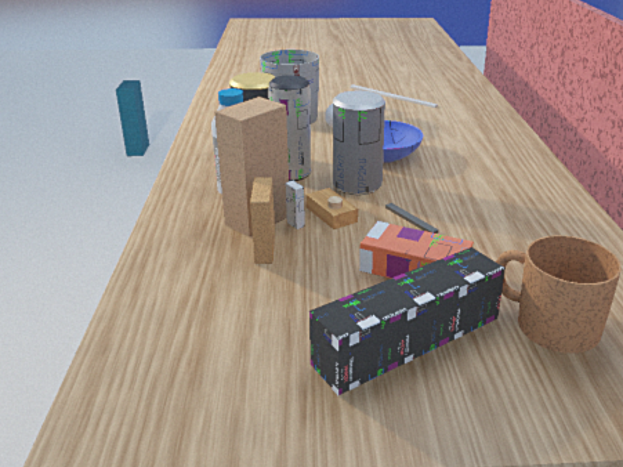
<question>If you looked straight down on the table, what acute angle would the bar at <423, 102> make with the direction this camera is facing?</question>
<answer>50°</answer>
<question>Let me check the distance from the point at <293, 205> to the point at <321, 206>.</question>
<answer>4 cm</answer>
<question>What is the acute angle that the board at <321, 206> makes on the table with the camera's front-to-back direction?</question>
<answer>30°</answer>
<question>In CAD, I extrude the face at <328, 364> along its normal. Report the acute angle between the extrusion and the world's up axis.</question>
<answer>90°</answer>
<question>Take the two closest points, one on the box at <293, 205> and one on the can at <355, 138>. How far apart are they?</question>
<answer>9 cm</answer>
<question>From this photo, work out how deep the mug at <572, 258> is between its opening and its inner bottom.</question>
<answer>7 cm</answer>
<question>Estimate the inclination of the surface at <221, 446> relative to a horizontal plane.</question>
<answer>0°</answer>
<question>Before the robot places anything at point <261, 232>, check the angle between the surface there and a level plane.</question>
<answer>90°</answer>
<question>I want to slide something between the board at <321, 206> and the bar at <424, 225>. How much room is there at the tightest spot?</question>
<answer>5 cm</answer>
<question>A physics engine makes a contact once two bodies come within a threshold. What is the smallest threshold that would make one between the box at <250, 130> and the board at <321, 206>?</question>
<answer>3 cm</answer>
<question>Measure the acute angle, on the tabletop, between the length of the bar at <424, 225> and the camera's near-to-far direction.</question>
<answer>34°</answer>
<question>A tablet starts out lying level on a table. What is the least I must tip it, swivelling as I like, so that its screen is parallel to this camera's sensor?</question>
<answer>59°</answer>
